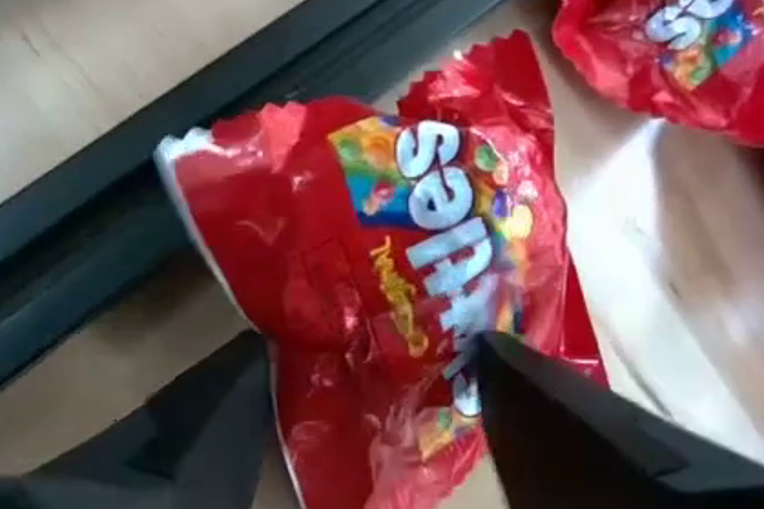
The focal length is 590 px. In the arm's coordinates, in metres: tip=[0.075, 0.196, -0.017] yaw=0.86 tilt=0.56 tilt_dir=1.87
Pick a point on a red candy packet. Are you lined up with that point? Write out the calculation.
Red candy packet: at (374, 272)
Going straight down, the gripper lands at: (379, 361)
Offset right in the picture ≈ -0.011 m
Offset up in the picture ≈ 0.014 m
Picture right, in the arm's axes = (cos(yaw), sin(yaw)) = (cos(0.86), sin(0.86)) = (0.652, 0.758)
Picture up, in the arm's axes = (-sin(yaw), cos(yaw)) = (-0.758, 0.652)
Move = offset right × picture right + offset up × picture up = -0.011 × (0.652, 0.758) + 0.014 × (-0.758, 0.652) = (-0.018, 0.001) m
Goal = tip + move = (0.075, 0.196) + (-0.018, 0.001) = (0.057, 0.197) m
Distance to move = √((-0.018)² + 0.001²) = 0.018 m
Lined up (within 0.02 m)? 0.018 < 0.02, so yes
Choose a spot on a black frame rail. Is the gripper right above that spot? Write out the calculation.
Black frame rail: at (66, 272)
Going straight down, the gripper lands at: (379, 361)
Offset right in the picture ≈ -0.053 m
Offset up in the picture ≈ 0.014 m
Picture right, in the arm's axes = (cos(yaw), sin(yaw)) = (cos(0.86), sin(0.86)) = (0.652, 0.758)
Picture up, in the arm's axes = (-sin(yaw), cos(yaw)) = (-0.758, 0.652)
Move = offset right × picture right + offset up × picture up = -0.053 × (0.652, 0.758) + 0.014 × (-0.758, 0.652) = (-0.045, -0.031) m
Goal = tip + move = (0.075, 0.196) + (-0.045, -0.031) = (0.030, 0.165) m
Distance to move = √((-0.045)² + (-0.031)²) = 0.055 m
Lined up (within 0.02 m)? 0.055 ≥ 0.02, so no
